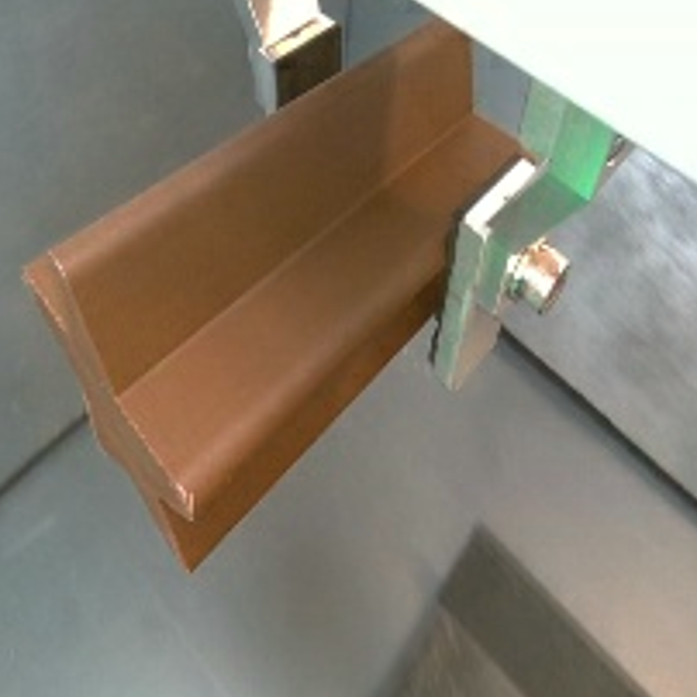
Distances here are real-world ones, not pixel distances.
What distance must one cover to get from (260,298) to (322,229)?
2.0 cm

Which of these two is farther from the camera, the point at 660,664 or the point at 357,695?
the point at 660,664

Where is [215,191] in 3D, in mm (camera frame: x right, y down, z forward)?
(-25, -22, 101)

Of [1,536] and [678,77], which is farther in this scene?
[1,536]

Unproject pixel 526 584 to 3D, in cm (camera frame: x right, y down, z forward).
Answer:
(8.9, 8.9, 26.8)

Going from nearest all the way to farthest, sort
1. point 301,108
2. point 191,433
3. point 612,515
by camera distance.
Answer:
point 191,433, point 301,108, point 612,515

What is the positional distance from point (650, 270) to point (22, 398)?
380mm

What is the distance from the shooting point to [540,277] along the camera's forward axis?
0.370 feet

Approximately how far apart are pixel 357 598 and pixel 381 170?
0.212 meters

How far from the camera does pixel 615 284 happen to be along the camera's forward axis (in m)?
0.350

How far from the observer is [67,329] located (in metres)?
0.100

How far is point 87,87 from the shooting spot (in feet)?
1.026

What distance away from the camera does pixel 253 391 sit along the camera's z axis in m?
0.097

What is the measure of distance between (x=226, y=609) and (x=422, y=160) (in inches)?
8.64

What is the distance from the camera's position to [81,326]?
9.1 cm

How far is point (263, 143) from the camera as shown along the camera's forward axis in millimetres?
108

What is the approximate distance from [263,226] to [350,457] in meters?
0.232

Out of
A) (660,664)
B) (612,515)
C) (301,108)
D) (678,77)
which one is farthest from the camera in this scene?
(612,515)

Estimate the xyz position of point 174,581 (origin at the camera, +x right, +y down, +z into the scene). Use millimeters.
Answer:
(-94, 95, 287)

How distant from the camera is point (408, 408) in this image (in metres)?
0.352

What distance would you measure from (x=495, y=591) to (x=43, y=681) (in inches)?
9.02

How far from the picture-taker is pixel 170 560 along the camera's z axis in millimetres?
291

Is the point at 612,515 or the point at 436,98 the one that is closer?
the point at 436,98
